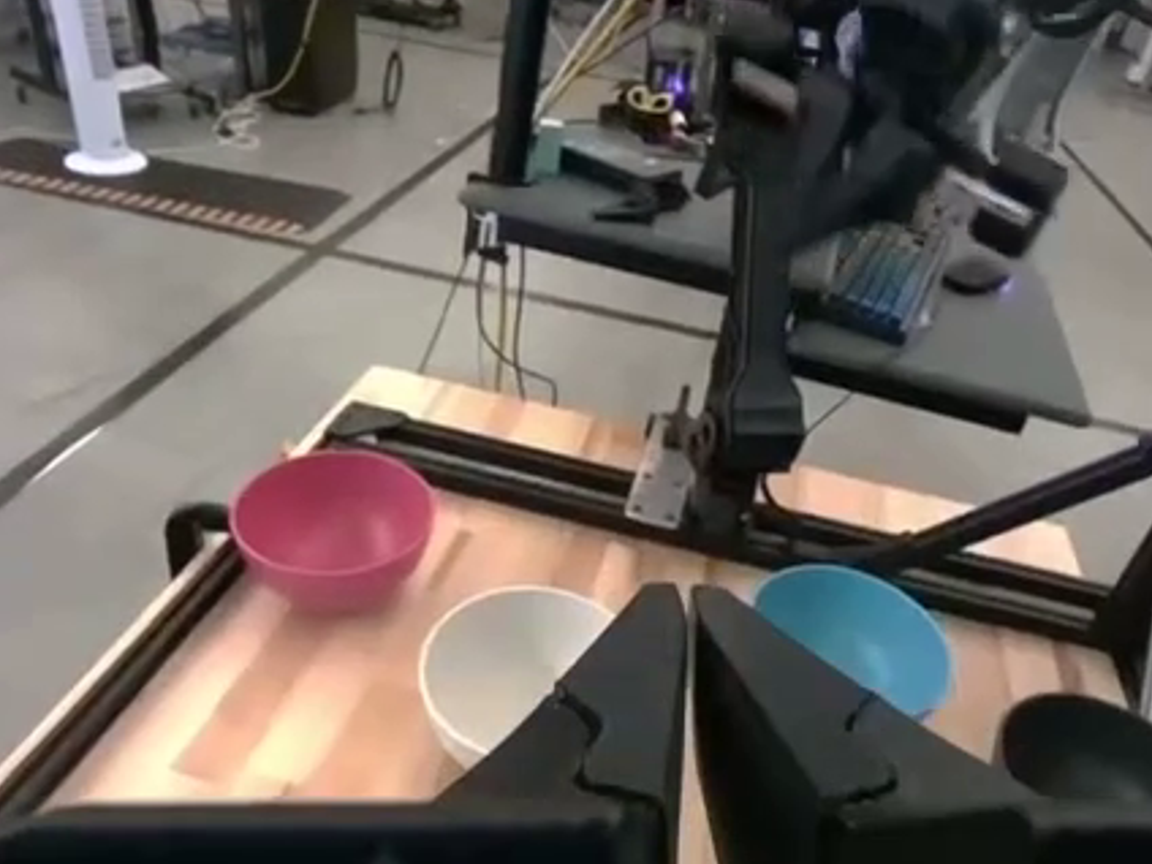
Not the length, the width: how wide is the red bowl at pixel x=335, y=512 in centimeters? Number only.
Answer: 14.6
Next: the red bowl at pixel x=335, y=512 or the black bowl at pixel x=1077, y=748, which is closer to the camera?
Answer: black bowl
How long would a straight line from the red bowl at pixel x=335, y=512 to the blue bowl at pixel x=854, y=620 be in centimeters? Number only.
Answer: 43.2
